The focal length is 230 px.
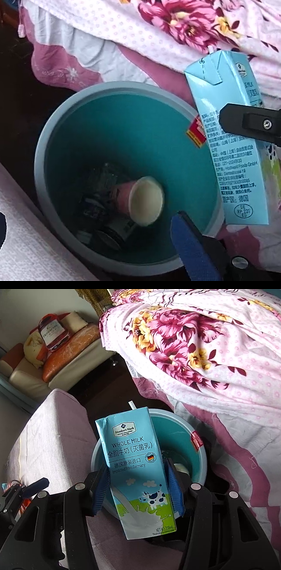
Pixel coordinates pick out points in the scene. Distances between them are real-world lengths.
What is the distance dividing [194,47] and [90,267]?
27.9cm

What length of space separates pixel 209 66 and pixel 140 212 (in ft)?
1.037

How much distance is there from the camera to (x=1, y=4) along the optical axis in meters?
0.610

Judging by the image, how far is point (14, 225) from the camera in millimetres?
140

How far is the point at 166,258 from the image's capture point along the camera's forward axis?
9.16 inches

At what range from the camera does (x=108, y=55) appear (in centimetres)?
43.5

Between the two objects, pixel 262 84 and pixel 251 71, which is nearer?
pixel 251 71

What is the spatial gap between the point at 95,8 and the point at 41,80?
30.4 cm

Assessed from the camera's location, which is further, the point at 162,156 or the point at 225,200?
the point at 162,156

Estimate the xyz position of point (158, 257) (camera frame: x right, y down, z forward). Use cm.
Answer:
(2.5, 13.3, 24.8)

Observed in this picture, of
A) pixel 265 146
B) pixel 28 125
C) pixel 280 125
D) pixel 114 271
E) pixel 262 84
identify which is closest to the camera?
pixel 280 125

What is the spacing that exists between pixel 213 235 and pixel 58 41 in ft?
1.613

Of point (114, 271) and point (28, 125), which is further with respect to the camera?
point (28, 125)

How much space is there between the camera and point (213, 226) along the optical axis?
25.1cm

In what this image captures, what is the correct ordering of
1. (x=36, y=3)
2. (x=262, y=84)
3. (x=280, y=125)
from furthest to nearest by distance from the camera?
(x=36, y=3), (x=262, y=84), (x=280, y=125)

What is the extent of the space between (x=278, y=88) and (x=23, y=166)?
712 mm

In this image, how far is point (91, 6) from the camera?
13.29 inches

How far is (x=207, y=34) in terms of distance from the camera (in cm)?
27.6

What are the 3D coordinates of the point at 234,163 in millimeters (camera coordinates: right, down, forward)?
(66, 15, 153)

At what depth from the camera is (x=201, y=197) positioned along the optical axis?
0.322 meters

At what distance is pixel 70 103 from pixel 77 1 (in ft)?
0.697

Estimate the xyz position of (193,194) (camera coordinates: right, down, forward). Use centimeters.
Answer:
(8.3, 8.0, 34.6)

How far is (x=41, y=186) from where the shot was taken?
0.681 ft
